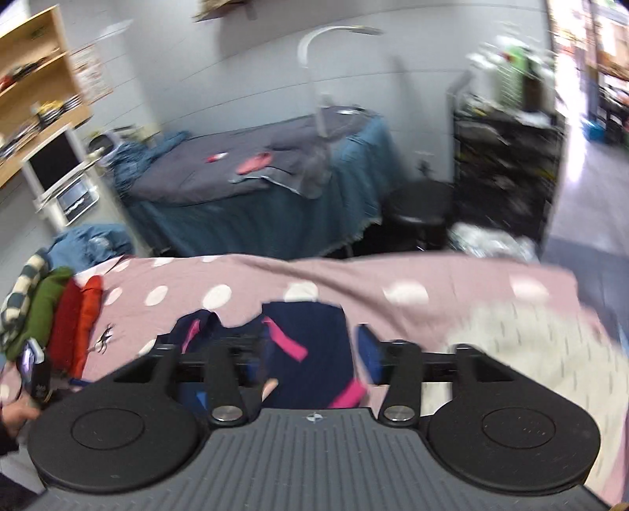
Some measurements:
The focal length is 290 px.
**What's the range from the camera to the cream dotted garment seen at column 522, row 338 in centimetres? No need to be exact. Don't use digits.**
twenty-five centimetres

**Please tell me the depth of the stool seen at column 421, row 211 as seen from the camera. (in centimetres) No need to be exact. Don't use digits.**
one hundred four centimetres

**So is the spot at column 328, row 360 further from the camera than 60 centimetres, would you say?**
no

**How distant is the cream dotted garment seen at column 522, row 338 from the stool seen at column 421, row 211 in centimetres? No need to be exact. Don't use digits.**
eighty-four centimetres

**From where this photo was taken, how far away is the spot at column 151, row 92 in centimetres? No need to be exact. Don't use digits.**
two hundred five centimetres

